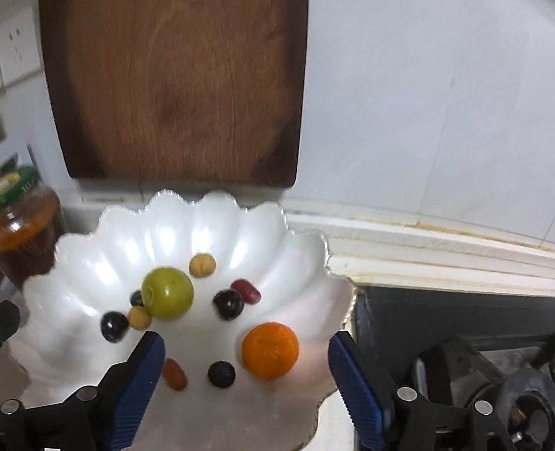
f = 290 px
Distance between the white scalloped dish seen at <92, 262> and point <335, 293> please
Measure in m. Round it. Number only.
0.24
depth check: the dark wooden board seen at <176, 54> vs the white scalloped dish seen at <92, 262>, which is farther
white scalloped dish
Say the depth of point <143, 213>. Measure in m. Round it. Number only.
0.29
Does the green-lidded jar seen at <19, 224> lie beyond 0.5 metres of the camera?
No.
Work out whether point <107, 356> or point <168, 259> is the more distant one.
point <168, 259>
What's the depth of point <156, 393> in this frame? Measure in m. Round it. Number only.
0.19
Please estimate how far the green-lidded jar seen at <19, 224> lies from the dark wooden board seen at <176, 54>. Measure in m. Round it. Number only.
0.21
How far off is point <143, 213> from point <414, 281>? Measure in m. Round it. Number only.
0.32
